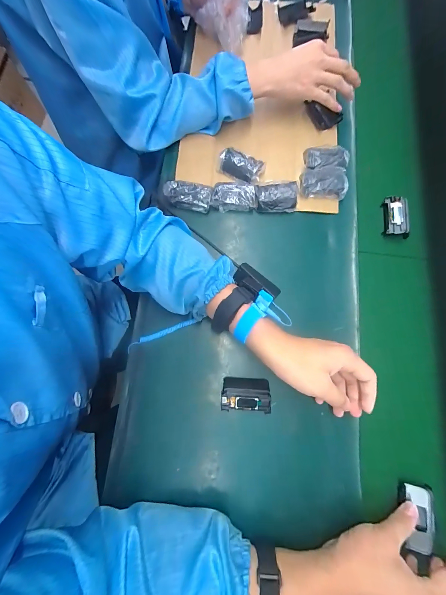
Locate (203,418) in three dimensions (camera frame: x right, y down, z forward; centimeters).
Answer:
(-3.2, 19.2, 42.3)

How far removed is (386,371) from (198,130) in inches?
22.46

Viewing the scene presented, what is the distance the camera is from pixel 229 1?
46.3 centimetres

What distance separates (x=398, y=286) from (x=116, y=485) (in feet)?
1.839

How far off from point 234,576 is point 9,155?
0.465 m

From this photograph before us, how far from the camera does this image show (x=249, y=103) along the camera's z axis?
436 mm

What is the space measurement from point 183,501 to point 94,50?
2.182 feet

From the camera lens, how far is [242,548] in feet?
1.099

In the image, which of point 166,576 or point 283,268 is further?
point 283,268

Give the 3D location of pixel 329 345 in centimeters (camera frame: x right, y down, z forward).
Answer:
(13.1, 5.8, 32.6)

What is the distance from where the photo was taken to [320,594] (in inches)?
12.20

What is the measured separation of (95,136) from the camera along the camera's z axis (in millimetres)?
611

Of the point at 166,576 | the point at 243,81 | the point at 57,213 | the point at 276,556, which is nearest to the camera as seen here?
the point at 57,213

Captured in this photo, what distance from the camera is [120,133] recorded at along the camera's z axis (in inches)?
18.38

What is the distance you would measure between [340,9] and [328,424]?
2.924 ft

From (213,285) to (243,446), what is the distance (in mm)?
255

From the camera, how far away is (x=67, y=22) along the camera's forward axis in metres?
0.332

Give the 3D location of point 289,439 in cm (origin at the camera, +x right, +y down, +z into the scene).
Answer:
(10.0, 21.2, 40.4)

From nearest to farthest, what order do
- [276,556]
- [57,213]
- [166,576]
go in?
1. [57,213]
2. [166,576]
3. [276,556]

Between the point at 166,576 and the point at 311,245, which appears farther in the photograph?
the point at 311,245

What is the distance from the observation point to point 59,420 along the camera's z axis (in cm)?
30.6

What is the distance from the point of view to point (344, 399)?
0.333 m

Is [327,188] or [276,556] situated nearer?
[276,556]
